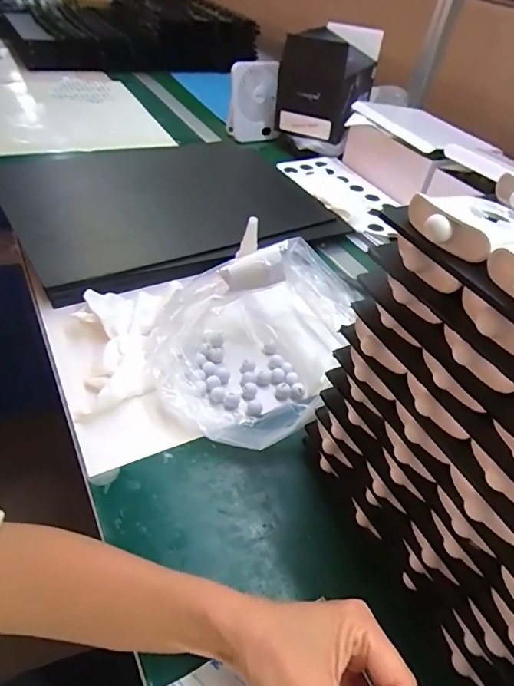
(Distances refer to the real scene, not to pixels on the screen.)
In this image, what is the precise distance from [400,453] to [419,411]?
0.160 ft

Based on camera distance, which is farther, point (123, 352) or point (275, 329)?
point (275, 329)

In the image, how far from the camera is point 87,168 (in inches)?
35.10

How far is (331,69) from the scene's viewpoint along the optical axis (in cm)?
90.0

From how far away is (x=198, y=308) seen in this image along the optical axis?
510 mm

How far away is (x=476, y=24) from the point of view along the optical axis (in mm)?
1479

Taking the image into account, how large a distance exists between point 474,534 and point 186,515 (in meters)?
0.234

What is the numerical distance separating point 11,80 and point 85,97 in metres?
0.261

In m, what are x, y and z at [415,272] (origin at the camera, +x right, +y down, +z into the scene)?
(0.100, -0.045, 0.281)

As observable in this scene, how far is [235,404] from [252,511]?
0.120 meters

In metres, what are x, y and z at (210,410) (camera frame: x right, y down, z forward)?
(-0.051, 0.074, 0.491)

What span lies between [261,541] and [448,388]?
0.219 meters

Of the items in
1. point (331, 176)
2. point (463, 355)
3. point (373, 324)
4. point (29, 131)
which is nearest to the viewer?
point (463, 355)

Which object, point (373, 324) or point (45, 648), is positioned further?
point (45, 648)

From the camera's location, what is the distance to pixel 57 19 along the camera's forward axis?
179.5 centimetres

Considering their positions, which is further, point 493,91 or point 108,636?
point 493,91

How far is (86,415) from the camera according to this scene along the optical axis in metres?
0.451

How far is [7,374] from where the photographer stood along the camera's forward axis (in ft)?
4.178

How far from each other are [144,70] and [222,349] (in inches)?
50.77

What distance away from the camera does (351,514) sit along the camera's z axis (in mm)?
406

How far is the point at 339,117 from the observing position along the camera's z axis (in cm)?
96.8

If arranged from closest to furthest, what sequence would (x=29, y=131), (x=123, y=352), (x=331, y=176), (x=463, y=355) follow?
(x=463, y=355) < (x=123, y=352) < (x=331, y=176) < (x=29, y=131)

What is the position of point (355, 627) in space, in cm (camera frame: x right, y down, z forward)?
(5.9, 16.9, 26.5)
